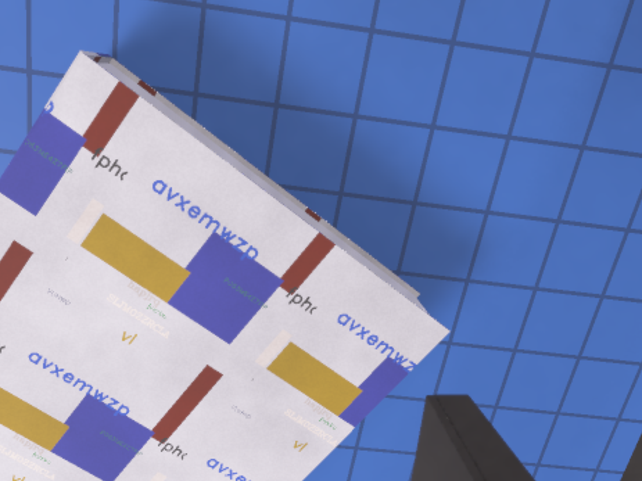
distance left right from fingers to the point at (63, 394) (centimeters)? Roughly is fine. left 6
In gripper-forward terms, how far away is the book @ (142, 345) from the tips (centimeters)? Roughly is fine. 8
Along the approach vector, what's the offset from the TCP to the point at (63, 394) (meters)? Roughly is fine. 0.08
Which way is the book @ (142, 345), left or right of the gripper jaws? left
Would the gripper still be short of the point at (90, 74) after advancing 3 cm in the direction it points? yes
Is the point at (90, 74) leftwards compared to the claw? yes
